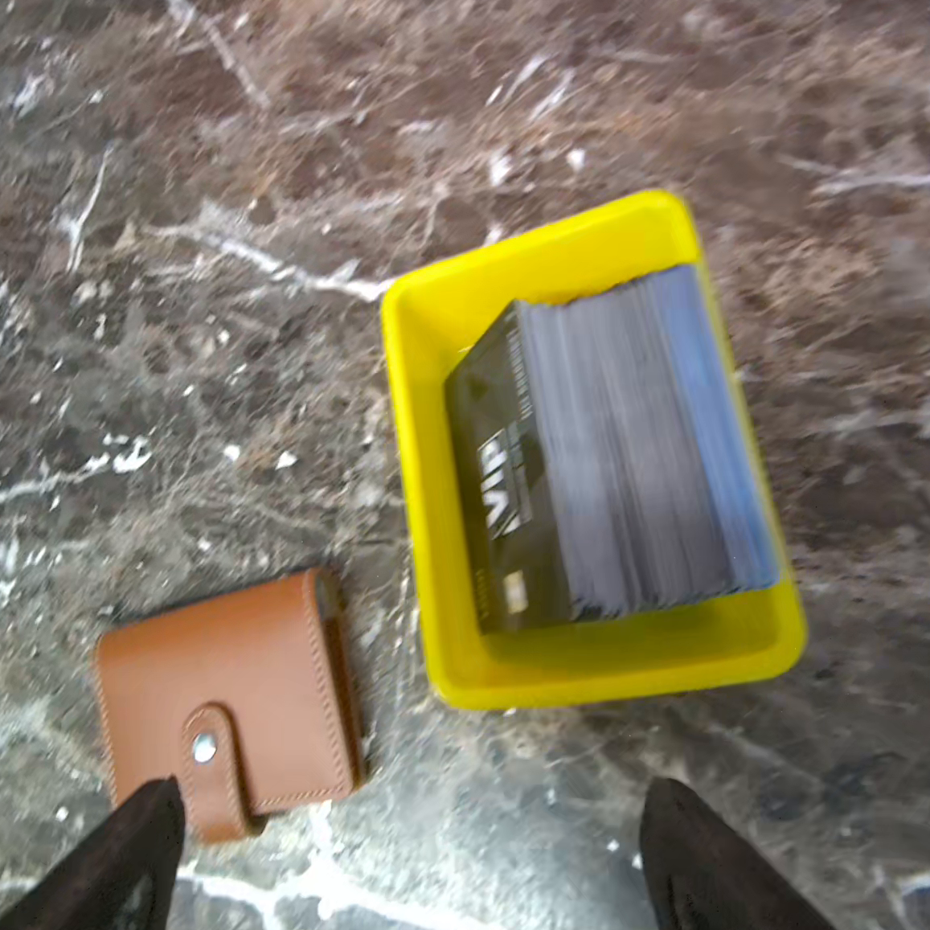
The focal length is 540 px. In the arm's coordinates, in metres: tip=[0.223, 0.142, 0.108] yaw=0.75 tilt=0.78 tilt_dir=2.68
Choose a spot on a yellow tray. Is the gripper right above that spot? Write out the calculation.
Yellow tray: at (490, 674)
Where the gripper would land: (498, 730)
Gap right in the image ≈ 0.004 m
Gap up in the image ≈ 0.019 m
Image right, in the arm's axes = (cos(yaw), sin(yaw)) = (cos(0.75), sin(0.75)) = (0.732, 0.682)
Image up, in the arm's axes = (-sin(yaw), cos(yaw)) = (-0.682, 0.732)
Move = gap right * image right + gap up * image up = 0.004 * (0.732, 0.682) + 0.019 * (-0.682, 0.732) = (-0.010, 0.017) m
Goal = tip + move = (0.223, 0.142) + (-0.010, 0.017) = (0.213, 0.159) m
Distance to move = sqrt((-0.010)^2 + 0.017^2) = 0.01972 m
Lined up (within 0.02 m)? 0.01972 < 0.02, so yes
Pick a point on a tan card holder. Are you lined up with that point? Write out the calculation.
Tan card holder: at (223, 681)
Where the gripper would land: (498, 730)
Gap right in the image ≈ -0.100 m
Gap up in the image ≈ 0.016 m
Image right, in the arm's axes = (cos(yaw), sin(yaw)) = (cos(0.75), sin(0.75)) = (0.732, 0.682)
Image up, in the arm's axes = (-sin(yaw), cos(yaw)) = (-0.682, 0.732)
Move = gap right * image right + gap up * image up = -0.100 * (0.732, 0.682) + 0.016 * (-0.682, 0.732) = (-0.084, -0.056) m
Goal = tip + move = (0.223, 0.142) + (-0.084, -0.056) = (0.139, 0.086) m
Distance to move = sqrt((-0.084)^2 + (-0.056)^2) = 0.101 m
Lined up (within 0.02 m)? 0.101 >= 0.02, so no
